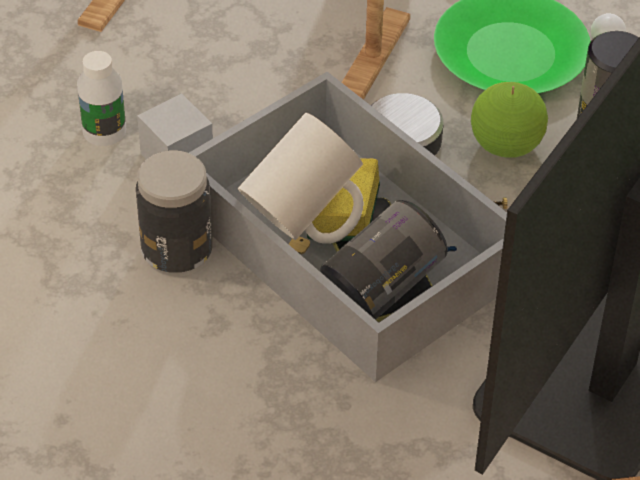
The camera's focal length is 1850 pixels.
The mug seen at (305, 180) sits 1.8 m from the camera.
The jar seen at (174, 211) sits 1.8 m from the camera.
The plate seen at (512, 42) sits 2.1 m from the camera.
